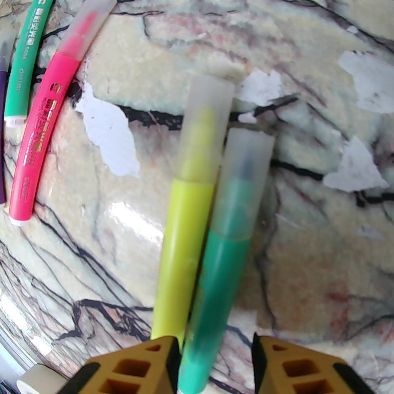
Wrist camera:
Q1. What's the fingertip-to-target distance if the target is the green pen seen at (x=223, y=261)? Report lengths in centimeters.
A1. About 2.8 centimeters.

